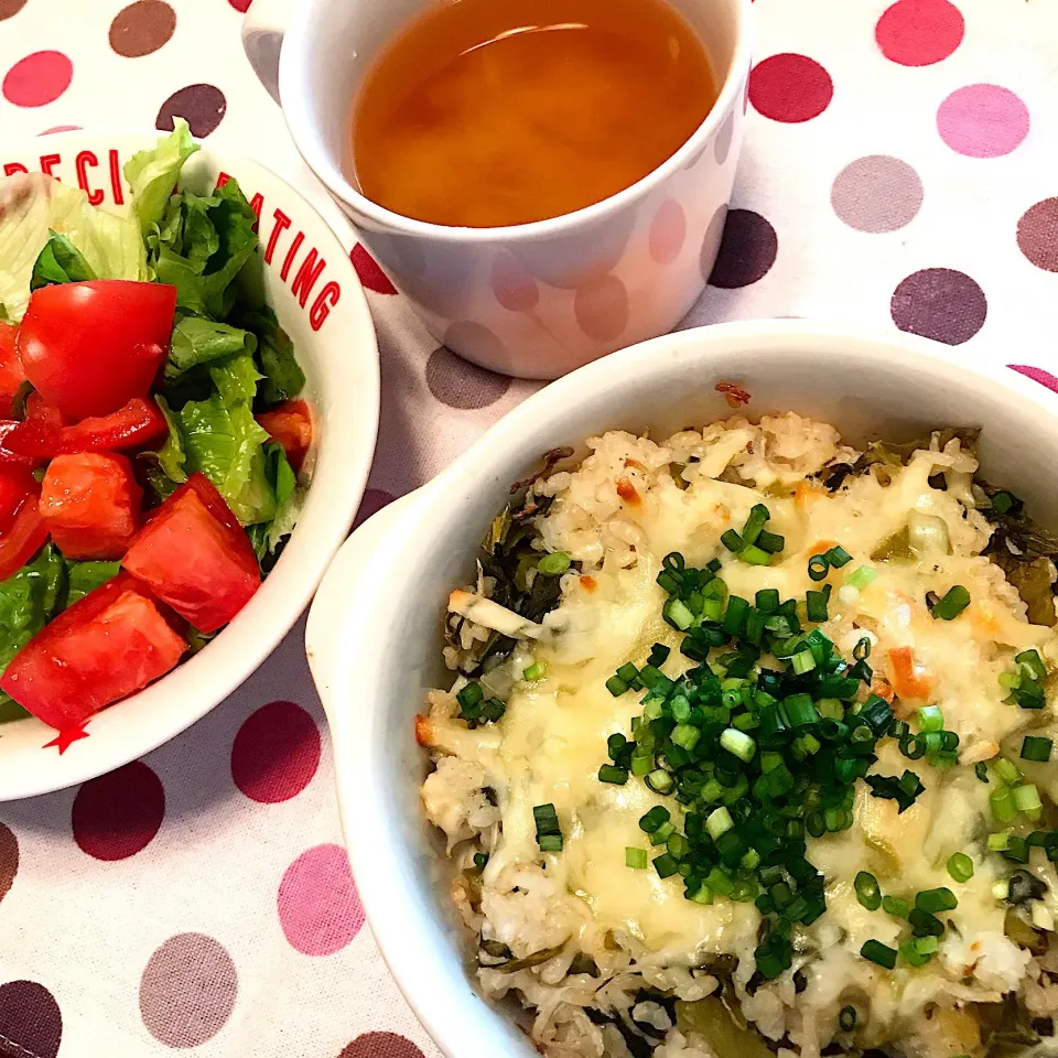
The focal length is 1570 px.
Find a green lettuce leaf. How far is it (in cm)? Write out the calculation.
Location: (229, 441)
Endpoints: (216, 366), (247, 525)
Size in pixels = √((247 - 216)² + (525 - 366)²) = 162 px
Physical size ≈ 3.7 cm
Depth = focal length · physical size / size in pixels = 1570 · 3.7 / 162 = 35.9 cm
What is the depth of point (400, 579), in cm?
28.9
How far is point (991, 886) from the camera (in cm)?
27.4
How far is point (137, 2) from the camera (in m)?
0.438
